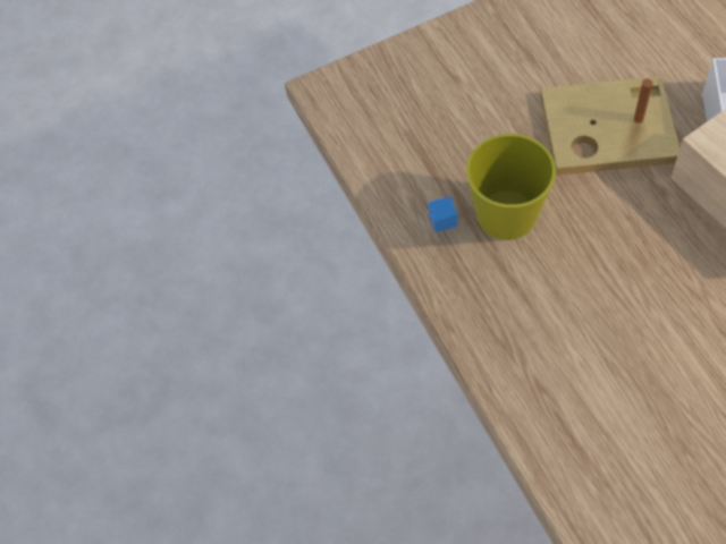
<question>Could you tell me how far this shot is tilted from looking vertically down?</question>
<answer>29 deg</answer>
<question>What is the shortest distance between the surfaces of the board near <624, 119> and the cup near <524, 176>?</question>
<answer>0.037 metres</answer>
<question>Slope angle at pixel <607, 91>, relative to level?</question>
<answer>0 deg</answer>
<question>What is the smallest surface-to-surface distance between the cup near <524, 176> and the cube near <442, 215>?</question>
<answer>0.018 metres</answer>
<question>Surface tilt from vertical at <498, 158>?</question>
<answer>9 deg</answer>
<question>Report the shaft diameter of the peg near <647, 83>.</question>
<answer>0.010 metres</answer>
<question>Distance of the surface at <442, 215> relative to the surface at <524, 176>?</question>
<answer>0.089 metres</answer>
